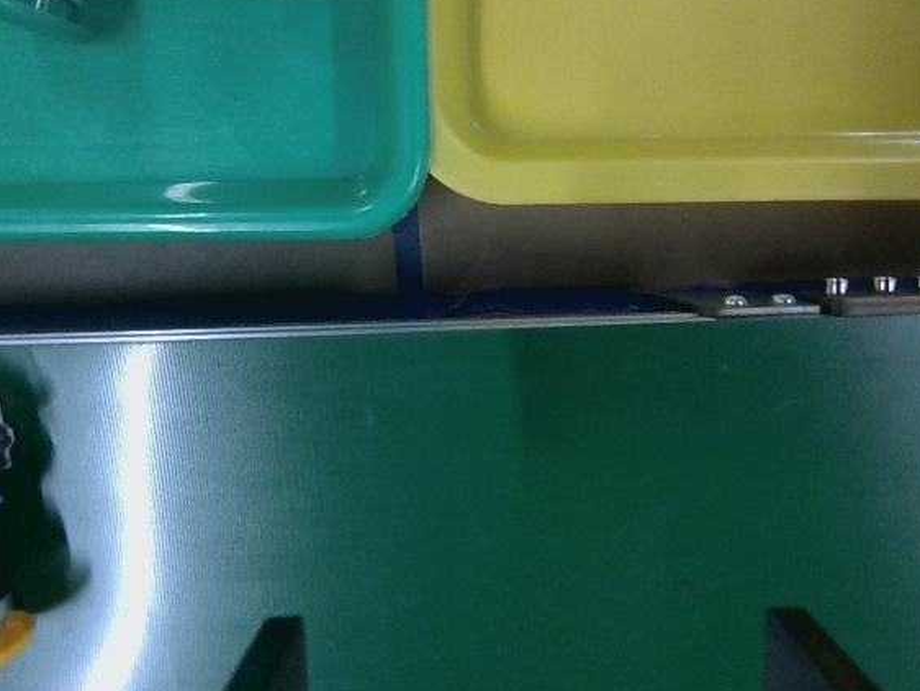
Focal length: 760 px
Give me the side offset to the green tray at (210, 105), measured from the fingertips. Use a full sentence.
Measured sideways from the fingers, the position of the green tray at (210, 105) is 10.6 cm to the left.

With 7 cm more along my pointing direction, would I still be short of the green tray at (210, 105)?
Yes

